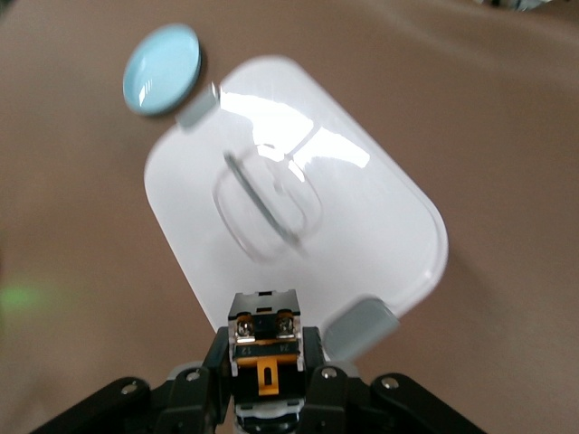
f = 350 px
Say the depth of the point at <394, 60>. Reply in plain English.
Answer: 513 mm.
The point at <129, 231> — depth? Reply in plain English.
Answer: Approximately 606 mm.
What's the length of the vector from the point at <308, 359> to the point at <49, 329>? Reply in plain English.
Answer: They're about 689 mm apart.
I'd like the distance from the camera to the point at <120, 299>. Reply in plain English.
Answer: The camera is 587 mm from the point at <120, 299>.
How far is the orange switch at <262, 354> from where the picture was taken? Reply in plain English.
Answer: The depth is 121 mm.
